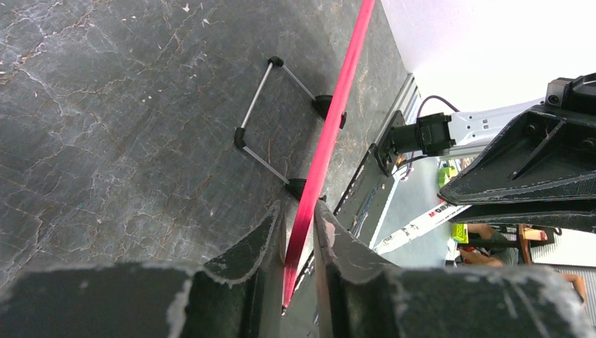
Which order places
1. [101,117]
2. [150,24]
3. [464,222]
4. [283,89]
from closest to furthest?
[464,222], [101,117], [150,24], [283,89]

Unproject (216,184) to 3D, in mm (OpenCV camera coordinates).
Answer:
(-96, 16, 337)

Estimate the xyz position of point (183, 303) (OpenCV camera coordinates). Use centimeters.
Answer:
(-1.4, 1.5, 3.5)

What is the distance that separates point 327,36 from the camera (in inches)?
21.79

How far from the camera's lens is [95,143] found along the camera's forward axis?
0.823 feet

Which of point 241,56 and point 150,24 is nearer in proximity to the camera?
point 150,24

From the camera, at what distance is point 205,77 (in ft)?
1.12

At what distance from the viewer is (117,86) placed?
0.27m

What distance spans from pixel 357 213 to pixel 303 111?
21.6 cm

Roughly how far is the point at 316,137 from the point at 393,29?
1.750 ft

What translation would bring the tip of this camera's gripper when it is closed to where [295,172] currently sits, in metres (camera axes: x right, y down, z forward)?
(-0.009, -0.015, 0.295)

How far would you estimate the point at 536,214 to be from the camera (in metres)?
0.17

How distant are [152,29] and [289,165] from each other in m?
0.23

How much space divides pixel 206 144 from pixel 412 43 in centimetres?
73.3

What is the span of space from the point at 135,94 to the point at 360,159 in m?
0.42

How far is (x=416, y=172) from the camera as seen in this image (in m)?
0.82

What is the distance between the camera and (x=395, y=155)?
70.0 centimetres

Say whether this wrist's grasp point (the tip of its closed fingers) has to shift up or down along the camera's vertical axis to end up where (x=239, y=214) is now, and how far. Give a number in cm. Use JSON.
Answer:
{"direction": "down", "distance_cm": 3.3}

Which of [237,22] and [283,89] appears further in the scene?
[283,89]

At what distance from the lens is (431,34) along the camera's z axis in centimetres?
81.1

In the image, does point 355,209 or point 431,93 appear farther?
point 431,93

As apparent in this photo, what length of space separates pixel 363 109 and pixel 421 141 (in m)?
0.15

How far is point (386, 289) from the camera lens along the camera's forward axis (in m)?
0.03

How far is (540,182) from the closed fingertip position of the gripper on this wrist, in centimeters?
13.1

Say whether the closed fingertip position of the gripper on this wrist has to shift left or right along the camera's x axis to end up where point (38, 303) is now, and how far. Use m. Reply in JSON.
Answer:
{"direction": "left", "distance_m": 0.027}

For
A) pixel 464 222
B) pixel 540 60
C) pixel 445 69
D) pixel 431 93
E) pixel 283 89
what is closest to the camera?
pixel 464 222

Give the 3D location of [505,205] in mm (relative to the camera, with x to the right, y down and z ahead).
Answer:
(119, 21, 176)
